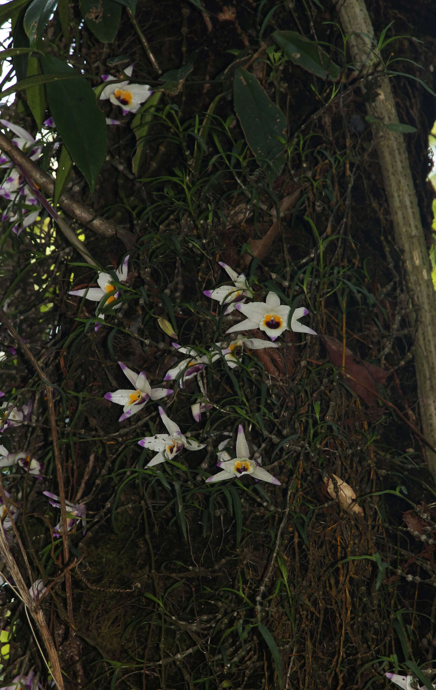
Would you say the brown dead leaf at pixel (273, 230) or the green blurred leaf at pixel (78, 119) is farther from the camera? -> brown dead leaf
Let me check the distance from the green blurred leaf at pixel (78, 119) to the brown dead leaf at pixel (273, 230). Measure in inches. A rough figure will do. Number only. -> 8
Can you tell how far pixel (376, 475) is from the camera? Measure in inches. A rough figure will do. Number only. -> 24
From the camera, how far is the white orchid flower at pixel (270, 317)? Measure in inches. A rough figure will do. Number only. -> 23
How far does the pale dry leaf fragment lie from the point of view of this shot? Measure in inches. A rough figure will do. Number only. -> 23
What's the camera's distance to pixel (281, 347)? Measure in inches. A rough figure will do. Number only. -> 24
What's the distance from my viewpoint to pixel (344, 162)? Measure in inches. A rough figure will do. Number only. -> 25
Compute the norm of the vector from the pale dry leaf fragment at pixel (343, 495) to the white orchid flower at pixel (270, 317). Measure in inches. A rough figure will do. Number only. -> 6
